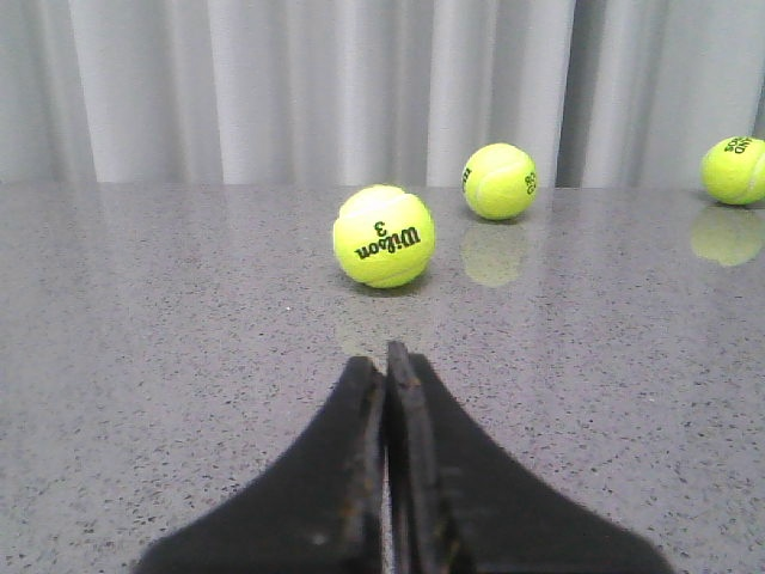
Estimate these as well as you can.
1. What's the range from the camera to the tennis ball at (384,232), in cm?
Looks like 35.1 centimetres.
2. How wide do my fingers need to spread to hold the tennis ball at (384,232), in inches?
The tennis ball at (384,232): about 2.5 inches.
